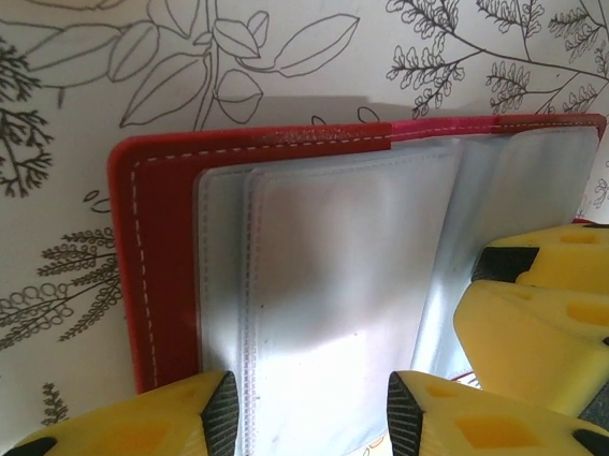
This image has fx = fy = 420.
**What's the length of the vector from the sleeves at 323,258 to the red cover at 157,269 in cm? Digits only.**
3.5

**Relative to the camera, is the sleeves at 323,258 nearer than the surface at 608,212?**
Yes.

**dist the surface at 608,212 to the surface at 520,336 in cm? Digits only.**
13.1

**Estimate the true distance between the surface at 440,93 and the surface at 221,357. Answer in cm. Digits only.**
8.2

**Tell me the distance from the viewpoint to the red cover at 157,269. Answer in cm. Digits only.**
7.7

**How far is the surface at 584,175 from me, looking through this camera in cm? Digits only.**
14.9

